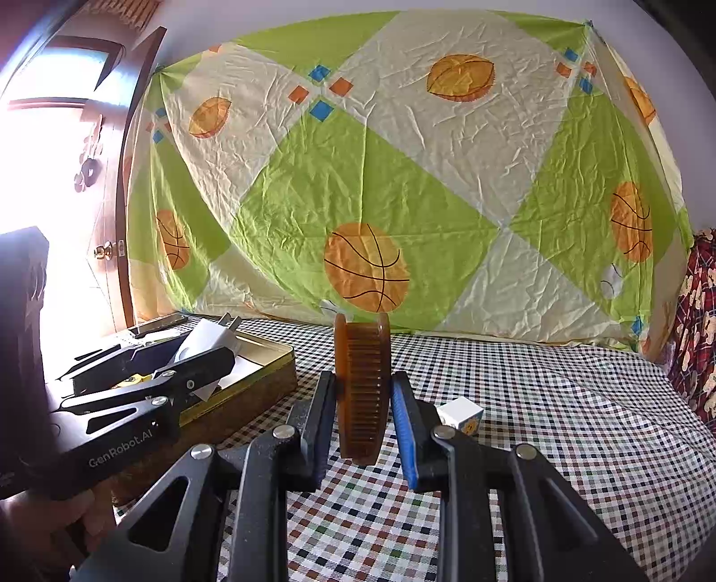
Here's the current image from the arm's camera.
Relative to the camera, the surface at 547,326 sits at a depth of 41.6 centimetres.
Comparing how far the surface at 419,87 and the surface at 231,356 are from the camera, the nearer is the surface at 231,356.
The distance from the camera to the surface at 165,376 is 10.8 centimetres.
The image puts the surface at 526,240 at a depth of 39.5 centimetres.
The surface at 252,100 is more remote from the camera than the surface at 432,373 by 6.5 centimetres.
